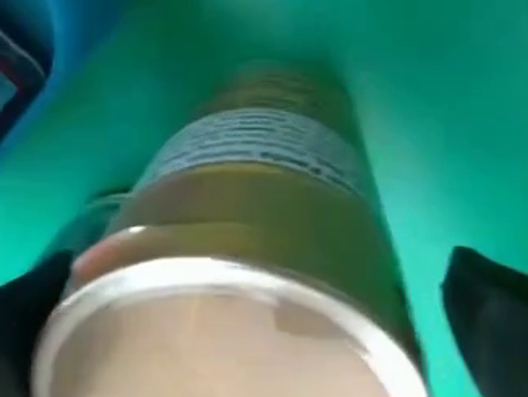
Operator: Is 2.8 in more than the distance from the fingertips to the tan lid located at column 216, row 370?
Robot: Yes.
